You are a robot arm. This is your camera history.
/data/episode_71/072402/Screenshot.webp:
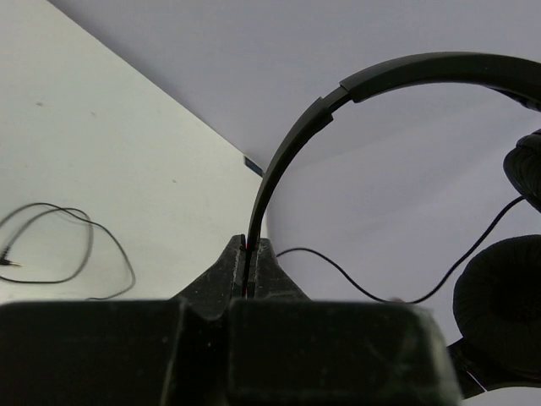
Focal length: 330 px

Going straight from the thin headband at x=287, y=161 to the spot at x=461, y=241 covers 0.847 meters.
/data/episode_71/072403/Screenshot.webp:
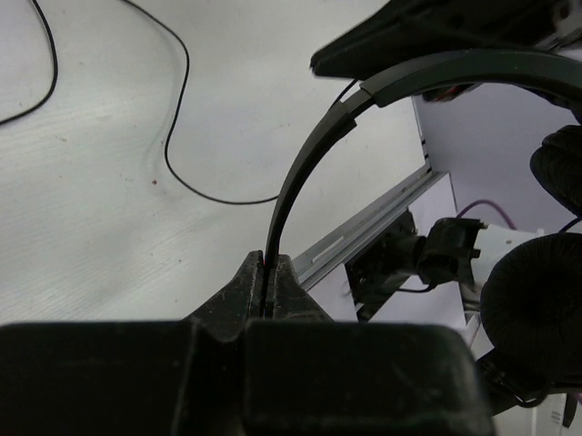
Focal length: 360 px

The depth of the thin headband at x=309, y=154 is 0.109 meters.
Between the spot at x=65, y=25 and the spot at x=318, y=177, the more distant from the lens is the spot at x=318, y=177.
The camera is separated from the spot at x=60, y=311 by 0.275 meters.
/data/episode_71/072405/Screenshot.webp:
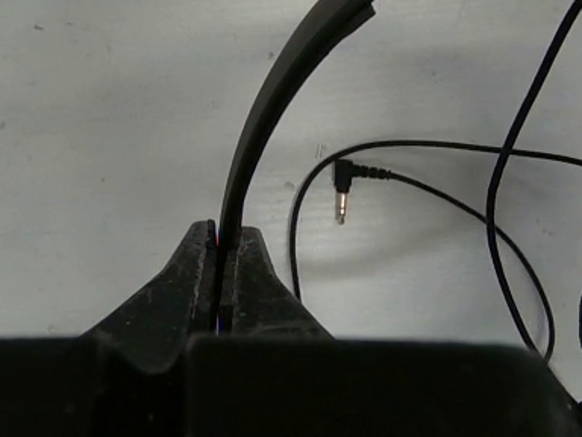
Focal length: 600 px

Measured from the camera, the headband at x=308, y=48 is 0.106 meters away.
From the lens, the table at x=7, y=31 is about 0.226 meters away.
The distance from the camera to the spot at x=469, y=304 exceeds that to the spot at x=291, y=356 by 0.246 meters.
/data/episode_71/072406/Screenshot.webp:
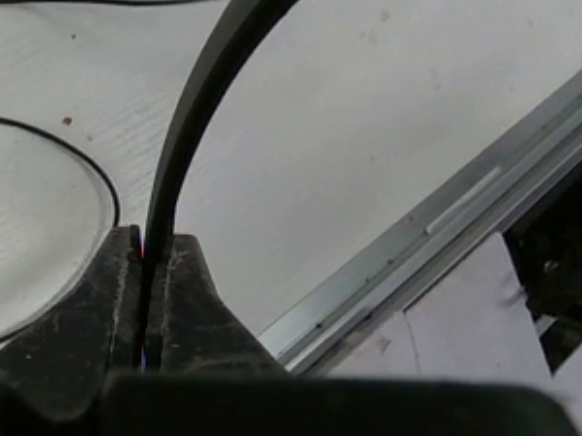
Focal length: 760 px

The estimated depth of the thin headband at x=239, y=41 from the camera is 0.109 meters.
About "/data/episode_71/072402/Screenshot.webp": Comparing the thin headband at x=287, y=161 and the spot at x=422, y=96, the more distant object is the spot at x=422, y=96.
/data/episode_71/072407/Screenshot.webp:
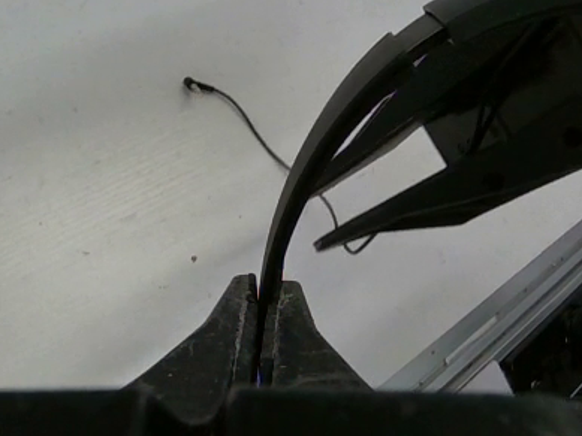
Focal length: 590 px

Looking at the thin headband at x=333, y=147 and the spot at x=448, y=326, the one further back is the spot at x=448, y=326.
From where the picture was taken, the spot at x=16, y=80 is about 0.391 meters away.
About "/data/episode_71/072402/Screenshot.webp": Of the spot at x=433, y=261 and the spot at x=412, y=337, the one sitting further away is the spot at x=433, y=261.
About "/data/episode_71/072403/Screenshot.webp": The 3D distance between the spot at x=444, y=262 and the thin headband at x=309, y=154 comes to 0.422 meters.
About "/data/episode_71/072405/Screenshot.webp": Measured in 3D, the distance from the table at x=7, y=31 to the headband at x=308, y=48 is 0.174 meters.
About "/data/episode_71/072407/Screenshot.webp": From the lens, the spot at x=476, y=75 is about 0.214 meters away.
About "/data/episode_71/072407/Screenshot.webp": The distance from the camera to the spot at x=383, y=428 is 0.033 meters.
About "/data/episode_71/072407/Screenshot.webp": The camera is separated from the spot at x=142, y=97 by 0.430 meters.
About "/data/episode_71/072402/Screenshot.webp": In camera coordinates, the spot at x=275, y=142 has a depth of 0.994 meters.
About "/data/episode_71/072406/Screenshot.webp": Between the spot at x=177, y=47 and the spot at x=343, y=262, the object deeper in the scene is the spot at x=343, y=262.
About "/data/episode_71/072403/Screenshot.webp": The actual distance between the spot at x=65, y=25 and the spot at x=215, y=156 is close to 0.166 meters.
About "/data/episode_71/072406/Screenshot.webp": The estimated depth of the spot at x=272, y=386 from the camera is 0.035 meters.
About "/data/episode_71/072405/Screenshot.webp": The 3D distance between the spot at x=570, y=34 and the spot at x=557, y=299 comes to 0.119 meters.
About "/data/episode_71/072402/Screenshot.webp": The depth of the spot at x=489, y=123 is 0.852 meters.
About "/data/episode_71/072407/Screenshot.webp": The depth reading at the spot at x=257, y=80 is 0.477 meters.
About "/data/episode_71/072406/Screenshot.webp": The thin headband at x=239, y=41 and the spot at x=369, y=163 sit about 0.332 meters from each other.
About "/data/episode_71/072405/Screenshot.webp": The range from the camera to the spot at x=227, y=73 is 0.240 meters.
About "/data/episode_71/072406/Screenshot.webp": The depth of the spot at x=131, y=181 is 0.352 meters.
